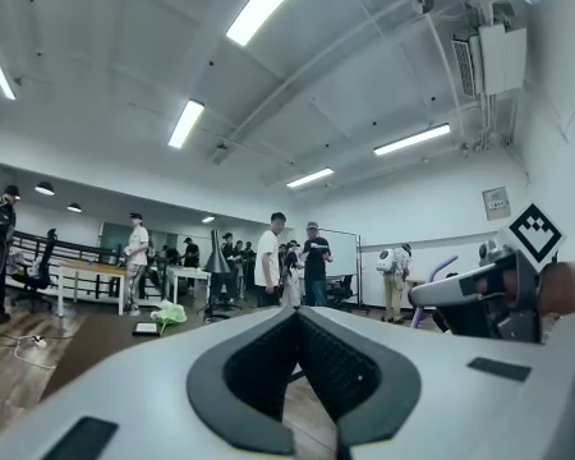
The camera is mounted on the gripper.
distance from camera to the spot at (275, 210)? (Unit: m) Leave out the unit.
5.56

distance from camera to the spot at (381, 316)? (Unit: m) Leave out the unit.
3.41

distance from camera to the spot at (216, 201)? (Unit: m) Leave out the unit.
4.43

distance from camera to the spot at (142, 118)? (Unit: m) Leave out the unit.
2.89

